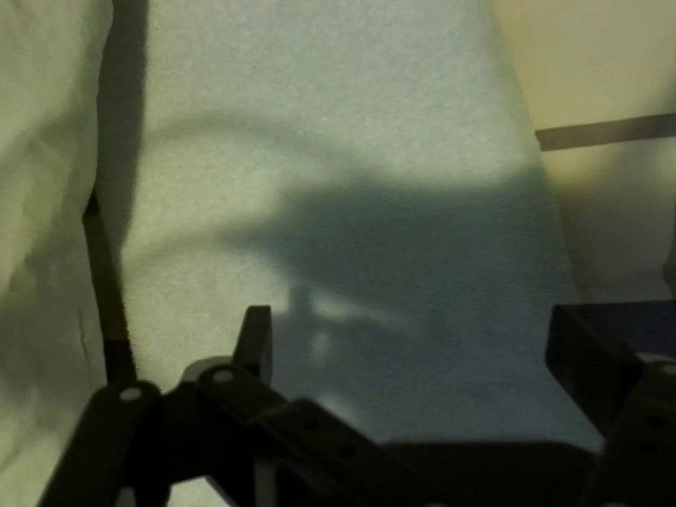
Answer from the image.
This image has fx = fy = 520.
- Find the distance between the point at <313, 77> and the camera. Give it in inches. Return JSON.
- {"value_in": 9}
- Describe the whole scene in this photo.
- A dark gripper with its jaws open is seen at the bottom of the view, above a pale, slightly textured flat surface. A large soft-edged shadow falls across the middle of that surface. Wrinkled whitish material runs down the left side, and a cream surface with a dark line across it is at the right.
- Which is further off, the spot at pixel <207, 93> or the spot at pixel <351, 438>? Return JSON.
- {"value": "spot at pixel <207, 93>"}
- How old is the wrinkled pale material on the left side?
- The photo doesn't show how old that material is, so I can't tell.
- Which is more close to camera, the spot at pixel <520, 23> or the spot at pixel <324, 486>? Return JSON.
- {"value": "spot at pixel <324, 486>"}
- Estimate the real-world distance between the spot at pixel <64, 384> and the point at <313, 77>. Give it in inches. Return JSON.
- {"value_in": 6}
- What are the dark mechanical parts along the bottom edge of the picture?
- Parts of a gripper
